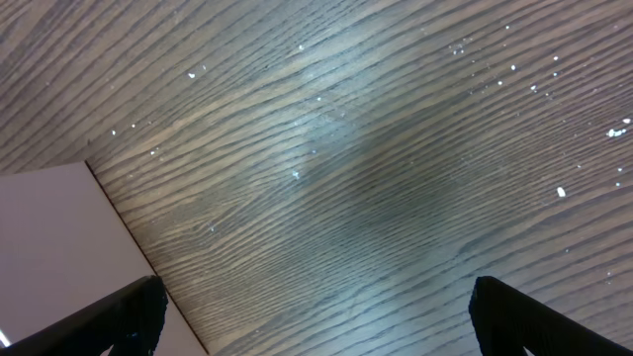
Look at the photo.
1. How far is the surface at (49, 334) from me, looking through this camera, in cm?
Somewhere near 6.1 cm.
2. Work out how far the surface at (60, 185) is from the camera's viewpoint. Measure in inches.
Looks like 8.5 in.
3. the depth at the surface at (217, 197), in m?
0.235 m from the camera.
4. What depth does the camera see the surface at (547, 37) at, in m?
The surface at (547, 37) sits about 0.185 m away.
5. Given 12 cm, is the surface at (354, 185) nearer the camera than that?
No.
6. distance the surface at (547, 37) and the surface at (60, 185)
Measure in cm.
roughly 32.3 cm
